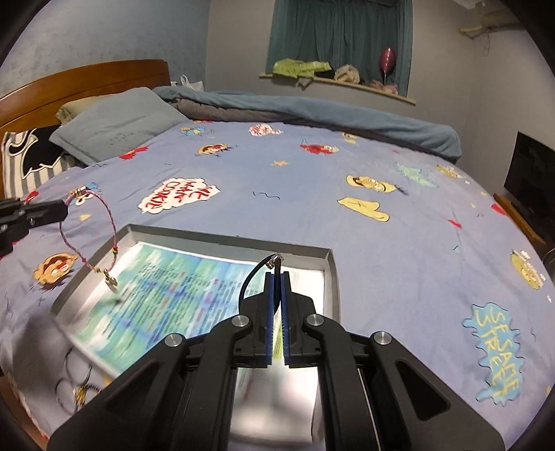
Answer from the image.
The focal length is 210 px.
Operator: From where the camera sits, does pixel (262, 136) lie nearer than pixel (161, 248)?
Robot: No.
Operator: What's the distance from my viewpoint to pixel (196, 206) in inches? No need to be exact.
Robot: 14 inches.
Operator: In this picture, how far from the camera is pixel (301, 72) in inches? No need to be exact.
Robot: 65 inches.
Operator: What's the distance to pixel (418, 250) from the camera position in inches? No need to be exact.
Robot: 11 inches.
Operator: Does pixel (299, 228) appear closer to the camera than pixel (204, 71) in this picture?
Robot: Yes.
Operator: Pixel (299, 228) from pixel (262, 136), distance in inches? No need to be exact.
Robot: 23 inches.
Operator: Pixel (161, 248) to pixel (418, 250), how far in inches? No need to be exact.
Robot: 15 inches.
